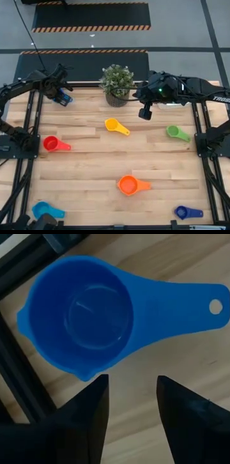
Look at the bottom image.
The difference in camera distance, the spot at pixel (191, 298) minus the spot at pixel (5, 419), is -85 millimeters.
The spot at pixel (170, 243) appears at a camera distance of 161 millimeters.
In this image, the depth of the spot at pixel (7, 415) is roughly 218 millimeters.
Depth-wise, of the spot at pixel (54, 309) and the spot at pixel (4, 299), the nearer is the spot at pixel (54, 309).
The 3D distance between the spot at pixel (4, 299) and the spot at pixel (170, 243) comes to 157 millimeters.
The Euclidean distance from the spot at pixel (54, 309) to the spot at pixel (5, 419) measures 132 millimeters.
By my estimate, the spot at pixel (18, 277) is 183 millimeters from the camera.
